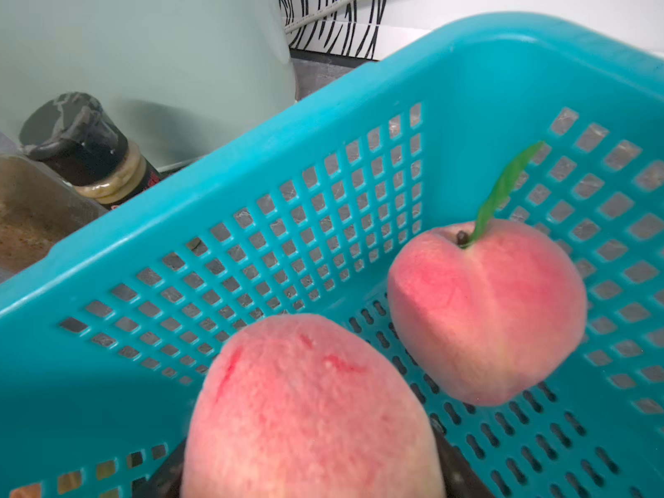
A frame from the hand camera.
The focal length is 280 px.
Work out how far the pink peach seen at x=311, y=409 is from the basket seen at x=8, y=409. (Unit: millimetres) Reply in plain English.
Measured in 3D, the distance from the pink peach seen at x=311, y=409 to the basket seen at x=8, y=409 is 115 millimeters.
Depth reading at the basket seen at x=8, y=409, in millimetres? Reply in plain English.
Along the camera's viewing axis, the basket seen at x=8, y=409 is 90 millimeters out.
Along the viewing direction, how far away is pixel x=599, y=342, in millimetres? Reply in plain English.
Looking through the camera, pixel x=599, y=342 is about 133 millimeters away.
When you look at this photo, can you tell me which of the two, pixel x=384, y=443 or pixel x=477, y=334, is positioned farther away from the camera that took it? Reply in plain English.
When pixel x=384, y=443 and pixel x=477, y=334 are compared by camera distance, the farther is pixel x=477, y=334.
